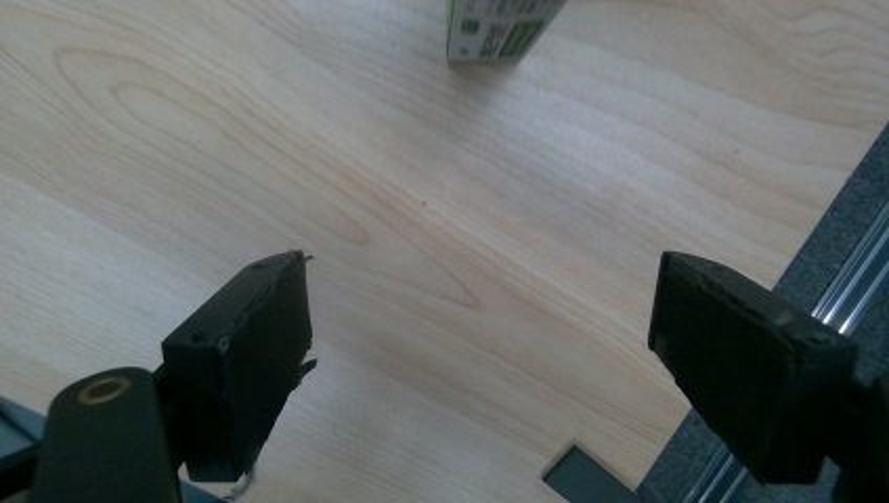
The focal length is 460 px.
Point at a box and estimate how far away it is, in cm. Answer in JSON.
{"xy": [502, 28], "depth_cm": 13.1}
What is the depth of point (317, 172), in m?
0.167
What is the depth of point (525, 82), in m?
0.165
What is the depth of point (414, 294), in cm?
17.5
